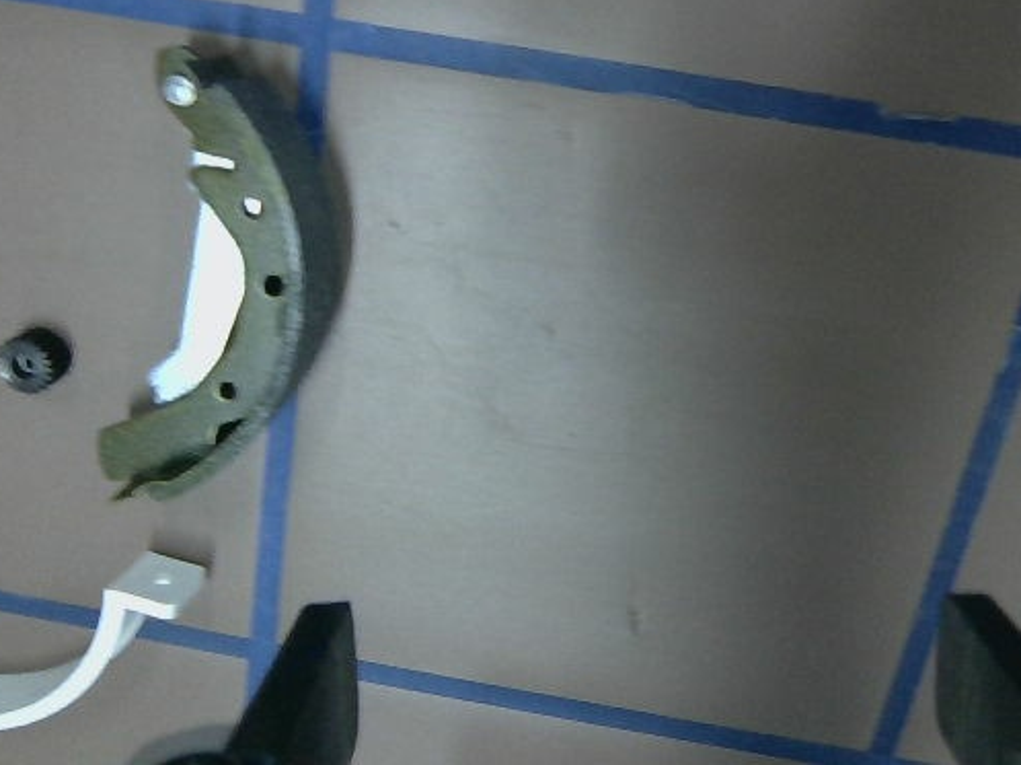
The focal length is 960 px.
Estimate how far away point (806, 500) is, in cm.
34.9
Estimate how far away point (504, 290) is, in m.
0.328
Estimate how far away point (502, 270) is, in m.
0.325
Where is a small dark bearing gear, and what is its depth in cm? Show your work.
Pixel: (33, 358)
Edges: (8, 384), (59, 333)
Span in the image = sqrt((59 - 8)^2 + (384 - 333)^2) = 72 px
Actual span: about 2.6 cm
Depth = focal length * actual span / span in the image = 960 * 2.6 / 72 = 34.7 cm
